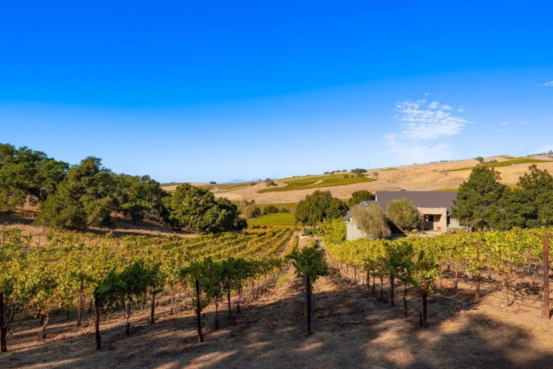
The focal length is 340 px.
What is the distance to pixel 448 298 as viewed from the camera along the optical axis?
18.0m

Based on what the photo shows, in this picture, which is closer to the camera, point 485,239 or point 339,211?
point 485,239

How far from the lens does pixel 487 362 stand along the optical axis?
10086mm

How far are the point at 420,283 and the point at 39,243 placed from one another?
45.7m

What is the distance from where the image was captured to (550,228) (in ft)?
69.2

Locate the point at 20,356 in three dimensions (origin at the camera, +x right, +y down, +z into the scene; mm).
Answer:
(-9523, 6382, 12855)

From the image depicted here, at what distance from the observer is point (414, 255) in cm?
1950

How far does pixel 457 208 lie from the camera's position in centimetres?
4963

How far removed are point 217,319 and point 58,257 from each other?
21.4 m

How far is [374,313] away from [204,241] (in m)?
37.3

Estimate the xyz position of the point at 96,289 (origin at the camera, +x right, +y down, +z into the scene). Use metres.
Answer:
(-7.21, 4.22, 13.77)

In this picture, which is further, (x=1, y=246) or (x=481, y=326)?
(x=1, y=246)

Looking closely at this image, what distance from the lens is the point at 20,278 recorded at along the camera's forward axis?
14.8 m

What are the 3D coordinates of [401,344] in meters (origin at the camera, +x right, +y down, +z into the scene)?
(4.51, 5.73, 12.11)

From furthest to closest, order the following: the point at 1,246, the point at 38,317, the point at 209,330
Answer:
the point at 1,246, the point at 38,317, the point at 209,330

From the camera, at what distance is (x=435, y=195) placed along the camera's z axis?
2460 inches

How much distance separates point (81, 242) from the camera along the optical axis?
41.2 meters

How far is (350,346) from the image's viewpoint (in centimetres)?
1235

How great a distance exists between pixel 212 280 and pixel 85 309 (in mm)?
11954

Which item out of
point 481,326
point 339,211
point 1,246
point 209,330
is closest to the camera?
point 481,326

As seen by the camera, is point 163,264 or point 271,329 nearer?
point 271,329

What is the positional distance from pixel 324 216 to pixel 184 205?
3012cm

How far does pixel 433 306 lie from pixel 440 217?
46.1 meters
